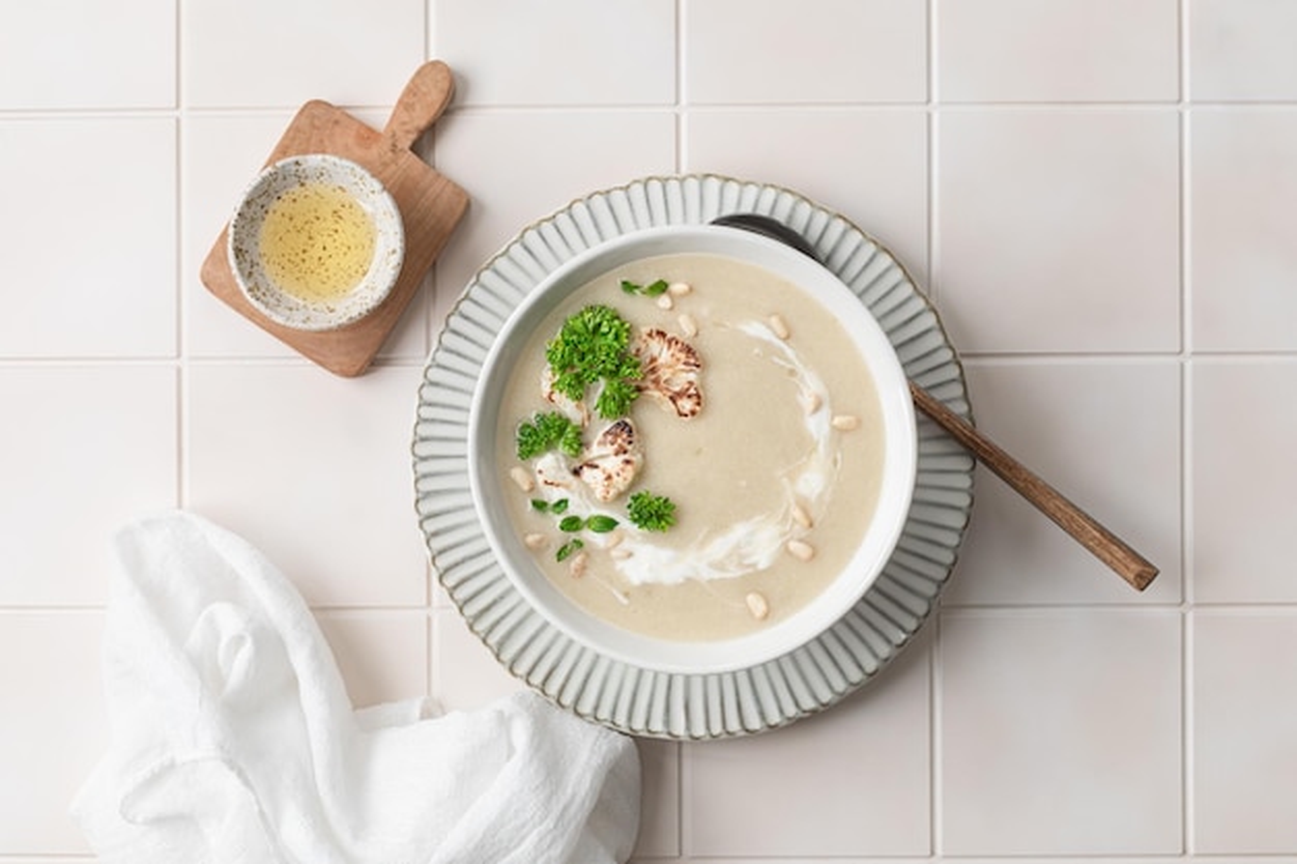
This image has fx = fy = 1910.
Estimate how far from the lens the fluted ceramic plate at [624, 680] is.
The camera is 79.5 centimetres from the fluted ceramic plate at [624, 680].
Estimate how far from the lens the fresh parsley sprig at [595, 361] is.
The camera is 75.3 centimetres from the fresh parsley sprig at [595, 361].
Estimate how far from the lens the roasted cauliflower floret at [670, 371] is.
The camera is 75.2 centimetres from the roasted cauliflower floret at [670, 371].
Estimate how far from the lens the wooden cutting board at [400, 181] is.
The camera is 81.4 centimetres from the wooden cutting board at [400, 181].
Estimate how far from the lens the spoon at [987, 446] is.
The camera is 77.5 centimetres from the spoon at [987, 446].
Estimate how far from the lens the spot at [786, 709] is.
The camera is 79.7 centimetres from the spot at [786, 709].
